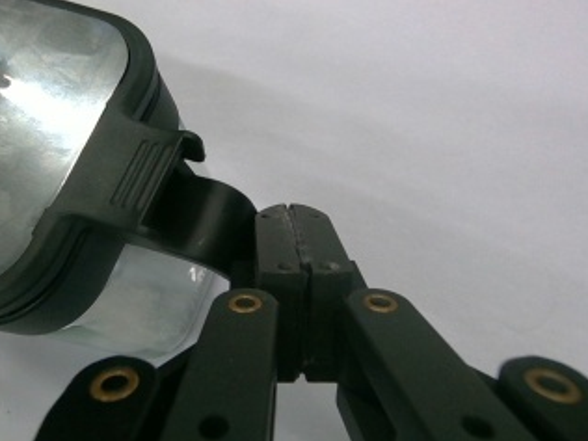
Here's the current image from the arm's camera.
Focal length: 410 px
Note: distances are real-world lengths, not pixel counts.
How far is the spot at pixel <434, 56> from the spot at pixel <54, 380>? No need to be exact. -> 8 inches
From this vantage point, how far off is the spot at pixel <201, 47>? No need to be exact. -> 8 inches
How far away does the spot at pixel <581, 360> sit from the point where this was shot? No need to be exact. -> 5 inches
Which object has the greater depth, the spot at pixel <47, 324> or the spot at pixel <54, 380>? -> the spot at pixel <54, 380>
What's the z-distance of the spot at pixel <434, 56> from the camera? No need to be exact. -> 8 inches
